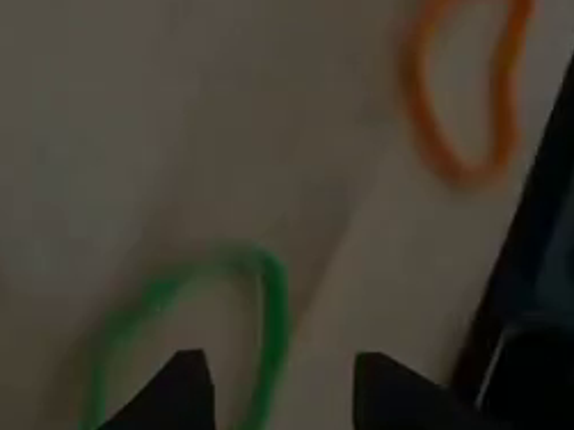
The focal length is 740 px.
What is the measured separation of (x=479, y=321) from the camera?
0.683 ft

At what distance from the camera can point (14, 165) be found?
122 mm

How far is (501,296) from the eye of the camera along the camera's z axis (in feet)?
0.700

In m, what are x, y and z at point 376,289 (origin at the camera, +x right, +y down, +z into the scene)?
(0.021, 0.018, 0.182)

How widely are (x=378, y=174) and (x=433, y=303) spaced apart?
0.039 m

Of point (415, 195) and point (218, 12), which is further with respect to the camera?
point (415, 195)

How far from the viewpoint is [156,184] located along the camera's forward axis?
0.142 meters

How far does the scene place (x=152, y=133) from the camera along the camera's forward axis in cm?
14.1

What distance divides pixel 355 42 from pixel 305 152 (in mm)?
31

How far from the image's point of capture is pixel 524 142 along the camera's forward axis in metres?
0.225

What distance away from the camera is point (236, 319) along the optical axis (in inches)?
6.06

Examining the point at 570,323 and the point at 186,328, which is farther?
the point at 570,323

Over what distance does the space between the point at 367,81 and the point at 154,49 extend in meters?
0.059

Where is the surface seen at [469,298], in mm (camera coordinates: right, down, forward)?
(50, 23, 207)

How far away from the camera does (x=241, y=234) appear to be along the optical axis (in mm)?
155

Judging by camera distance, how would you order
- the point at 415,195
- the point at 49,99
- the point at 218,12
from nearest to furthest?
the point at 49,99, the point at 218,12, the point at 415,195

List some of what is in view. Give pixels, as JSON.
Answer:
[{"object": "green rubber band", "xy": [197, 344]}, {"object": "orange band", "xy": [469, 65]}]

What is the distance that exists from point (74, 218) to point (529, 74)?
0.501 ft
